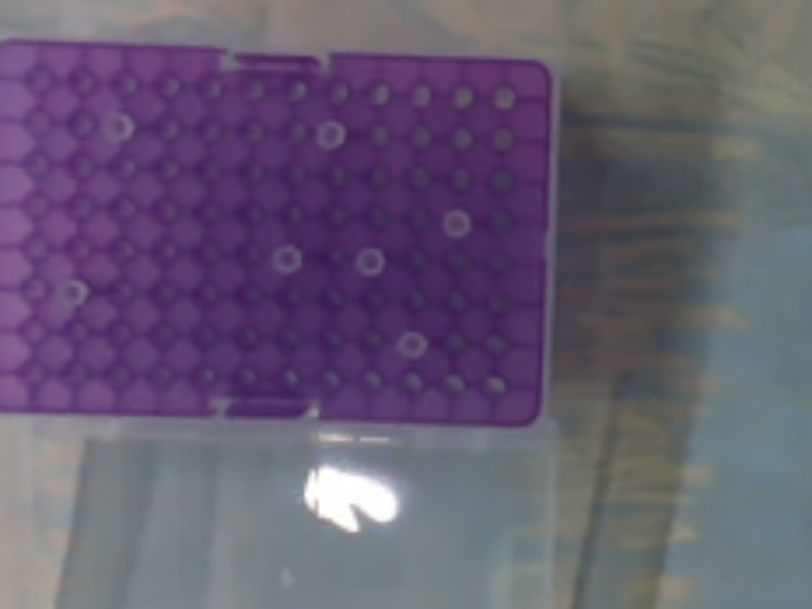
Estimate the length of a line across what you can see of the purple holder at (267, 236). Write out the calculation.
Real span ≈ 7.7 cm
Edges: (264, 415), (274, 58)
Span in the image = √((274 − 264)² + (415 − 58)²) = 357 px
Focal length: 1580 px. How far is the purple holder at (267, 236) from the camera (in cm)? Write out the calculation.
Distance from the camera = focal length × real span / span in the image = 1580 × 7.7 / 357 = 34.1 cm
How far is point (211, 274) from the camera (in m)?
0.339
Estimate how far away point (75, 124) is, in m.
0.338
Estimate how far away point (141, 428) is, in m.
0.380
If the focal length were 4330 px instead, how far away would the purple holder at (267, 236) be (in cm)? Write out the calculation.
Distance from the camera = focal length × real span / span in the image = 4330 × 7.7 / 357 = 93.4 cm
